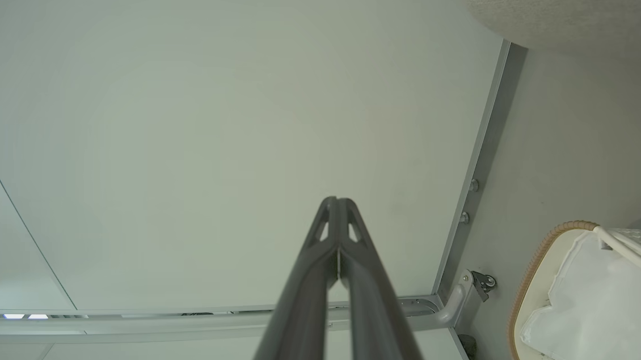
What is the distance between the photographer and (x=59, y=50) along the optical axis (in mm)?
521

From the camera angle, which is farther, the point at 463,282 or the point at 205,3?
the point at 463,282

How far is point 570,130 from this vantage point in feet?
1.607

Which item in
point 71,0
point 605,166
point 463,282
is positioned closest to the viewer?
point 605,166

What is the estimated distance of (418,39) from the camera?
0.557m

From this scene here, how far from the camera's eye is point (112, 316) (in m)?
0.845

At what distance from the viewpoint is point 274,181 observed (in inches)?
27.08

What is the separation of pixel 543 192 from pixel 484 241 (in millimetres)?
243

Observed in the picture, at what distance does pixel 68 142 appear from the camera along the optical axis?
23.70 inches

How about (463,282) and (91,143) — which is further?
(463,282)

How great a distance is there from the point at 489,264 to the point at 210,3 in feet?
2.909

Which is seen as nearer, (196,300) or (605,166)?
(605,166)

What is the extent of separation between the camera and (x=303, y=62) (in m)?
0.571

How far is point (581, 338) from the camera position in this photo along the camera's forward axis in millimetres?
401

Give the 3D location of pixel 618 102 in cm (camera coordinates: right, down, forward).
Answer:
(46.9, -12.3, 40.3)

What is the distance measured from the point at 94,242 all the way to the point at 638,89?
3.802ft

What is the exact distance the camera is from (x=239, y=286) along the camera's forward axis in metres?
0.834

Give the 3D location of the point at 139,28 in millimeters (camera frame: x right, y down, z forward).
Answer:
(-339, -285, 519)

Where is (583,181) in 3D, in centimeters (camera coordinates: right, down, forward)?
(46.7, 0.2, 46.5)

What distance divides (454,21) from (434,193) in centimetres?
40.2

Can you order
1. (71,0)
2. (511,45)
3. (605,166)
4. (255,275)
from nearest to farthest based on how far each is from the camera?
(605,166) < (71,0) < (511,45) < (255,275)

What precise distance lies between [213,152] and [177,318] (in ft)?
1.760

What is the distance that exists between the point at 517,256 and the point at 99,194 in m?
0.999
